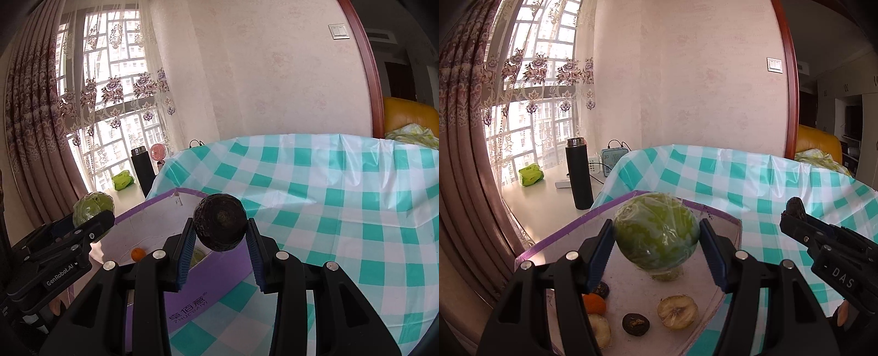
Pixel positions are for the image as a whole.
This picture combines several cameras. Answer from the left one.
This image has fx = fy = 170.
The depth of the wrinkled dark fruit at (219, 225) is 10.8 centimeters.
The distance between the lens and the point at (334, 143) is 40.8 centimeters.
The image puts the point at (220, 249) at a depth of 10.6 centimeters.
The depth gap between the point at (294, 201) and the farther point at (268, 116) is 48.0 centimeters.
